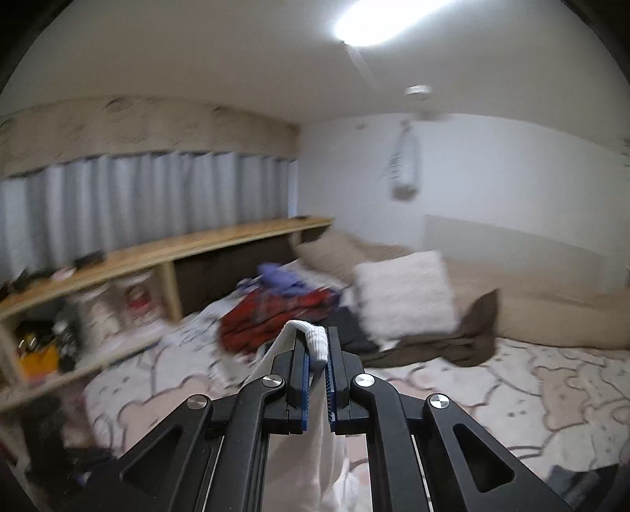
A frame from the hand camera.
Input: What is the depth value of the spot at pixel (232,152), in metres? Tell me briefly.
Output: In camera coordinates, the spot at pixel (232,152) has a depth of 1.103m.
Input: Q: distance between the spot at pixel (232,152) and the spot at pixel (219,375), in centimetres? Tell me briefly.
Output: As the crow flies, the spot at pixel (232,152) to the spot at pixel (219,375) is 105.0cm.
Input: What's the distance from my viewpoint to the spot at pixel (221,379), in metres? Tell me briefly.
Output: The distance from the camera to the spot at pixel (221,379) is 0.596m.
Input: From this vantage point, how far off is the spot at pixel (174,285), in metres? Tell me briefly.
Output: Relative to the camera, the spot at pixel (174,285) sits at a depth of 0.732m.
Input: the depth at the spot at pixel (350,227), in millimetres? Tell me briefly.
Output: From where the picture was taken, the spot at pixel (350,227) is about 1426mm away.
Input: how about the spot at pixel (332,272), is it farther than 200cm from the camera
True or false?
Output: False.
